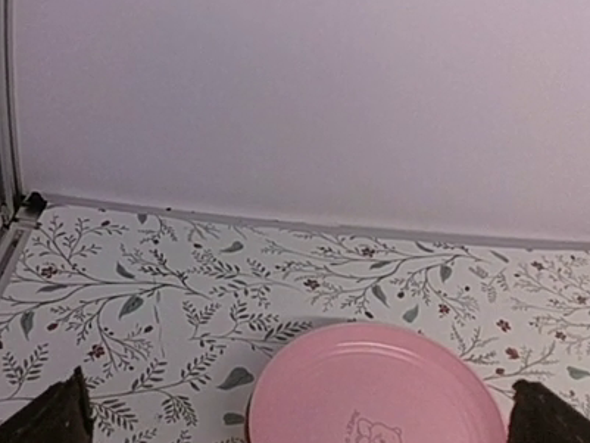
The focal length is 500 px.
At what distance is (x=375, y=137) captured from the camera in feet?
1.801

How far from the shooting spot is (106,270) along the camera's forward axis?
18.24 inches

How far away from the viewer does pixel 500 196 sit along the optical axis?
0.622 metres

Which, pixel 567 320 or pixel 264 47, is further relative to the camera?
pixel 567 320

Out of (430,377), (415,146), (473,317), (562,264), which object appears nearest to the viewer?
(430,377)

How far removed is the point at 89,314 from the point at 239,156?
23.6 centimetres

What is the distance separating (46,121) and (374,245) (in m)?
0.397

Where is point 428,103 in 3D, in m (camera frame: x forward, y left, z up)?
(0.531, -0.149, 0.128)

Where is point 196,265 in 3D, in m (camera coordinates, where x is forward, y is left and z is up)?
(0.496, 0.098, -0.045)

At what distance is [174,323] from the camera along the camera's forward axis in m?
0.433

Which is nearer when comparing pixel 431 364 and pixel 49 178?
pixel 431 364

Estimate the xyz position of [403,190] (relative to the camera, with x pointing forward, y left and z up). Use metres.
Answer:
(0.597, -0.132, 0.036)

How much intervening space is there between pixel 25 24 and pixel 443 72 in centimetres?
44.3

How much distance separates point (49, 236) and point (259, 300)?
228 millimetres

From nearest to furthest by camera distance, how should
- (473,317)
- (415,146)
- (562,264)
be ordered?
(473,317), (415,146), (562,264)

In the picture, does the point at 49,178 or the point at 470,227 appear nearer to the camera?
the point at 49,178

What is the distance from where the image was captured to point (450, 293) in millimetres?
533

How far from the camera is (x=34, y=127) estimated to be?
496 millimetres

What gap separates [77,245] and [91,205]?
74 millimetres

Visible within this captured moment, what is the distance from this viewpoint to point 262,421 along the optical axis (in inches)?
13.29

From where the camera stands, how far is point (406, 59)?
0.496 meters

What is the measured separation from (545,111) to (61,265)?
1.871 ft

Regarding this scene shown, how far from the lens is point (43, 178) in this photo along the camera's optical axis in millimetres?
536
